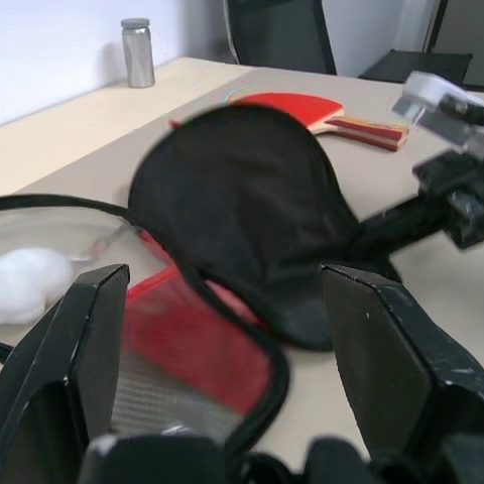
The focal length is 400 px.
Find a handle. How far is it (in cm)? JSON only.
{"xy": [388, 136], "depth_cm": 48.6}
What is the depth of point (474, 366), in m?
0.062
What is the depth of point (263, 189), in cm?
35.3
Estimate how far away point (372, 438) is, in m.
0.075
